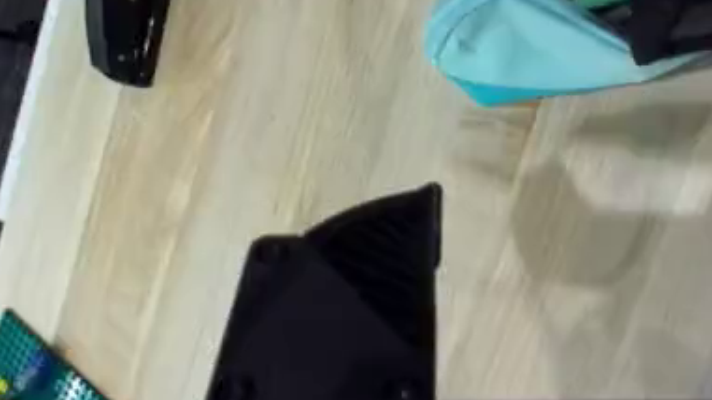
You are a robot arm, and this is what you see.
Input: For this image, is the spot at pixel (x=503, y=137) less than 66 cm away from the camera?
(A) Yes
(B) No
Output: (A) Yes
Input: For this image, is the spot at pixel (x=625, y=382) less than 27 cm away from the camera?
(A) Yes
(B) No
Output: (B) No
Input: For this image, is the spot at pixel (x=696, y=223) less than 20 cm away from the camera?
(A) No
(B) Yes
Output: (A) No
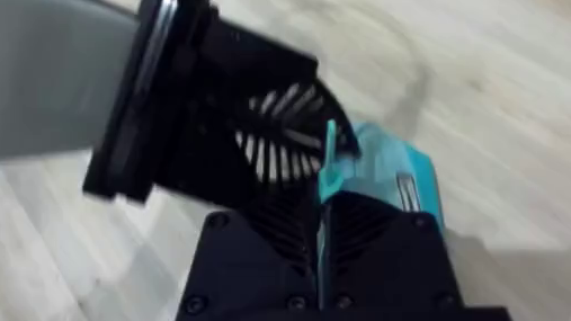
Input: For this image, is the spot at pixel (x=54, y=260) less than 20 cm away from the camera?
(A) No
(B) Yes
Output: (A) No
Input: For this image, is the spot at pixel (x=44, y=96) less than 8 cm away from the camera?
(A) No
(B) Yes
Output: (A) No
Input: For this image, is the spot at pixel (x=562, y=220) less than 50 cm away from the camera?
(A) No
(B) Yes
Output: (B) Yes
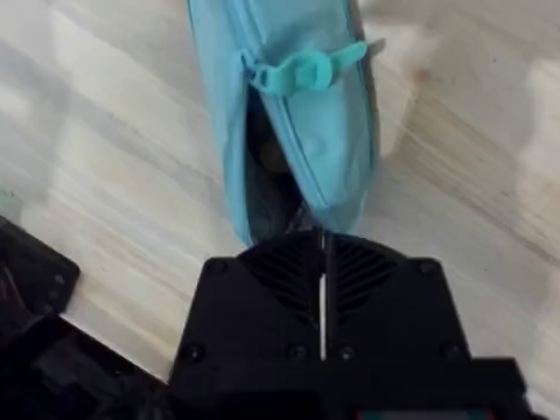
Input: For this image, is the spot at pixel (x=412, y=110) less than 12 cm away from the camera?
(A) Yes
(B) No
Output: (B) No
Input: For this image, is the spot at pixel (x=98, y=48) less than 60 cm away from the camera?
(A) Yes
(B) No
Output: (A) Yes
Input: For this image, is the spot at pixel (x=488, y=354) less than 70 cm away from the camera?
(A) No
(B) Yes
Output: (B) Yes
